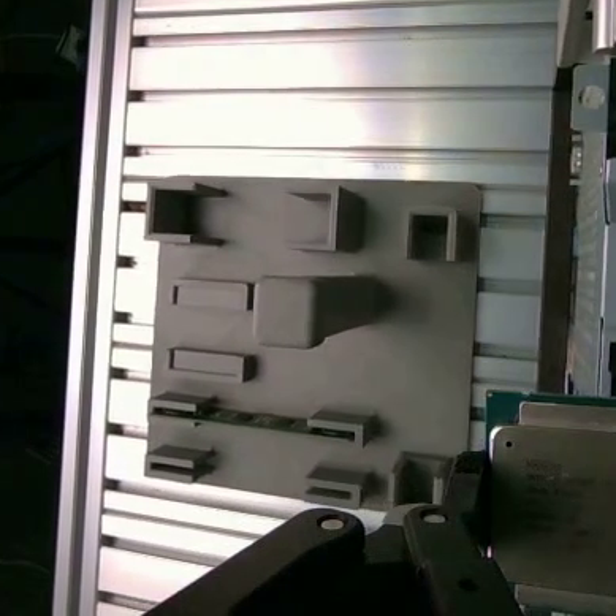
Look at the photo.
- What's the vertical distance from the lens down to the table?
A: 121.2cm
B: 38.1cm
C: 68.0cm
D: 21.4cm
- B: 38.1cm
